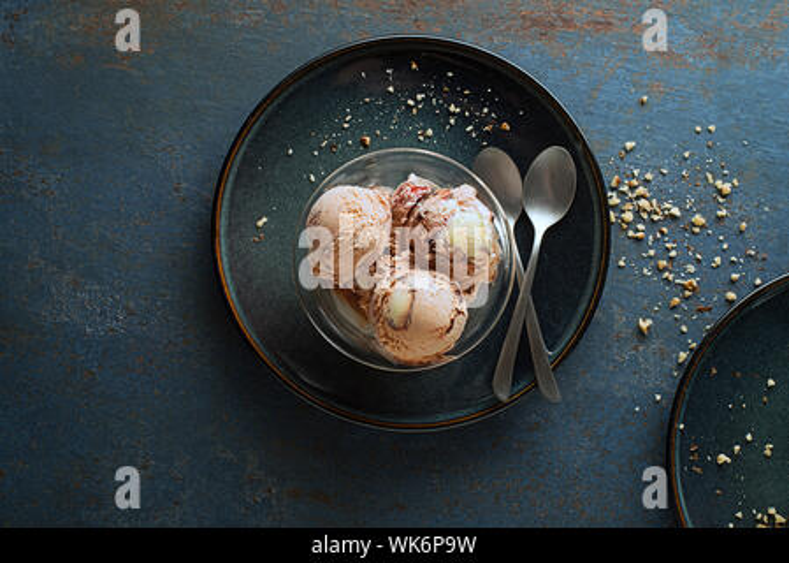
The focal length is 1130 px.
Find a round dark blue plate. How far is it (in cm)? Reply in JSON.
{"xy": [389, 120], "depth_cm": 62.4}
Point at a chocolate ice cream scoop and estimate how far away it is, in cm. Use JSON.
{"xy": [350, 233], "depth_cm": 55.8}
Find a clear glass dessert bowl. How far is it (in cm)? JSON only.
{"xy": [398, 271], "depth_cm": 56.0}
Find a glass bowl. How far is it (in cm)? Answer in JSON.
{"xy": [355, 321], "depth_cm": 59.0}
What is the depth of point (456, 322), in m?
0.56
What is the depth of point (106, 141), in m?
0.64
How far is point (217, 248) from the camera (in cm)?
61.1
